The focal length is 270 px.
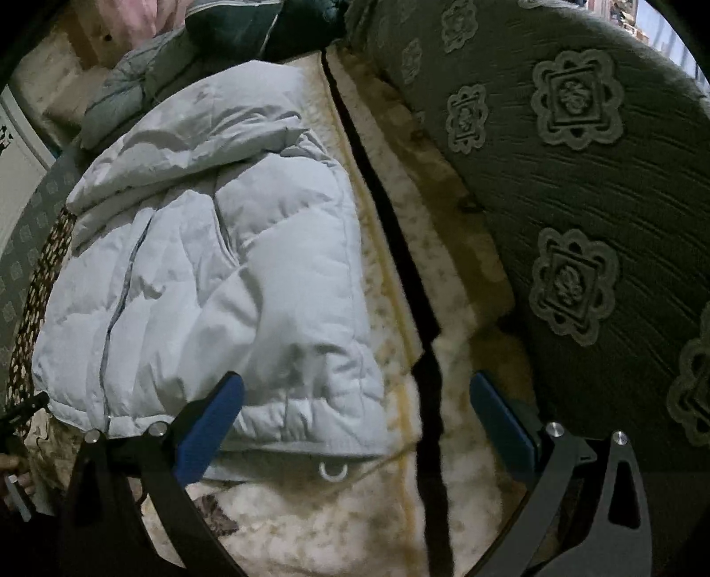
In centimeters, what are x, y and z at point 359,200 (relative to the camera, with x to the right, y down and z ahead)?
(0.5, -9.2, 26.7)

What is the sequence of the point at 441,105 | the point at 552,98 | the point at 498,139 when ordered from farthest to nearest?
1. the point at 441,105
2. the point at 498,139
3. the point at 552,98

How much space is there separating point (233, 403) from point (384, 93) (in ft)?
1.495

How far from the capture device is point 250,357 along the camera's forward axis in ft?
0.418

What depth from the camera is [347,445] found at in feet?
0.352

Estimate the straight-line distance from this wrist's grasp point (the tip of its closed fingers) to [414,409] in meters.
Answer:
0.057

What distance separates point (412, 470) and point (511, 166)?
0.739 ft

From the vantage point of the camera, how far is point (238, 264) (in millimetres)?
196

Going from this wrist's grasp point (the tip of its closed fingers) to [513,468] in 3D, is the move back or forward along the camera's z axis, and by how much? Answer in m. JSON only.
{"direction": "back", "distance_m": 0.065}

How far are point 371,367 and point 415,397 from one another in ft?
0.164

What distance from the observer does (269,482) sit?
14.5 centimetres

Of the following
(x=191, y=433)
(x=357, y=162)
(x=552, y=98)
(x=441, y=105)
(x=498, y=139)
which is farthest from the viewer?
(x=357, y=162)

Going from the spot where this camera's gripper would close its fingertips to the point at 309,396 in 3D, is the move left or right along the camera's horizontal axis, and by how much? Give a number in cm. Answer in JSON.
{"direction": "left", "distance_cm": 2.2}

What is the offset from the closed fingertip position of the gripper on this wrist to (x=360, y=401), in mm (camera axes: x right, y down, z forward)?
(1, 12, -13)

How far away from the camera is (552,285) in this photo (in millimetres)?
149

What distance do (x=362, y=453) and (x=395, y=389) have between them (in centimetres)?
6.5

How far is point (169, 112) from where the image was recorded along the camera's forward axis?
25.2 centimetres

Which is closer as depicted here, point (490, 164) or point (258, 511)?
point (258, 511)

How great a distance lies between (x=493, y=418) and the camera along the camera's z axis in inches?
3.30

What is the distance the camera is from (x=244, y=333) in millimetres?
136

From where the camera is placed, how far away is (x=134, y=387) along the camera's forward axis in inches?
5.94

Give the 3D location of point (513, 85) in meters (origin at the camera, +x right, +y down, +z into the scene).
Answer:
(0.122, -0.158, 0.138)

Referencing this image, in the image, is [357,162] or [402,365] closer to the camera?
[402,365]

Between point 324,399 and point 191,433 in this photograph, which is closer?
point 191,433

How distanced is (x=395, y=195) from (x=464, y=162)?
7.9cm

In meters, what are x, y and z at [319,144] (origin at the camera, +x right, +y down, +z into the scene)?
(-0.037, -0.155, 0.257)

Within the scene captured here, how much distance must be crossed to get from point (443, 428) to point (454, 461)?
2.4 centimetres
